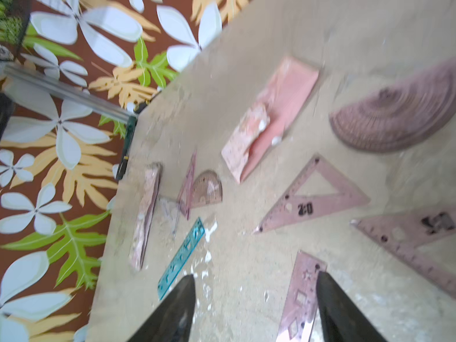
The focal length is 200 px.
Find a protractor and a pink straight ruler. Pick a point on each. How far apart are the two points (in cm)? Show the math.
Protractor: at (399, 111), depth ~ 16.5 cm
Pink straight ruler: at (302, 290), depth ~ 18.4 cm
Difference across the image ~ 17.0 cm
Depth difference = 18.4 - 16.5 = 1.9 cm
Distance = sqrt(difference across the image**2 + depth difference**2) = sqrt(17.0**2 + 1.9**2) = 17.1 cm
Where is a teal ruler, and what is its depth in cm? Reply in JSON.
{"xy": [185, 253], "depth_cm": 32.5}
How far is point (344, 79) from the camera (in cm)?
20.5
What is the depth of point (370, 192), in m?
0.166
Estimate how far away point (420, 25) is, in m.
0.168
